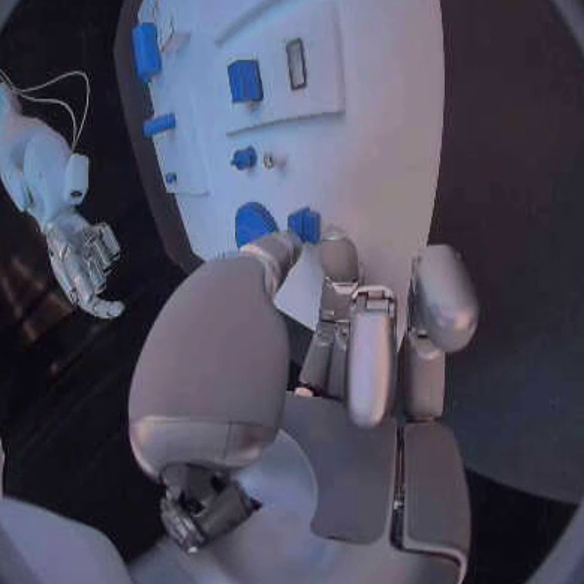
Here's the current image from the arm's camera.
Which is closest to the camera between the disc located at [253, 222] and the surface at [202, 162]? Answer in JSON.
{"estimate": "disc located at [253, 222]"}

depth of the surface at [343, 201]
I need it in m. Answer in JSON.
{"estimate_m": 0.124}

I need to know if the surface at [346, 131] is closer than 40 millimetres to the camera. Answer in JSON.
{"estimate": false}

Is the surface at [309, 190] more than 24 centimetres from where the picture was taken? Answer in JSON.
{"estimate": false}

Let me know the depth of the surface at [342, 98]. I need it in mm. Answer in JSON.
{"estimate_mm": 87}

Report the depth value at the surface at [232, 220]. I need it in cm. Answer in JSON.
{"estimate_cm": 21.9}

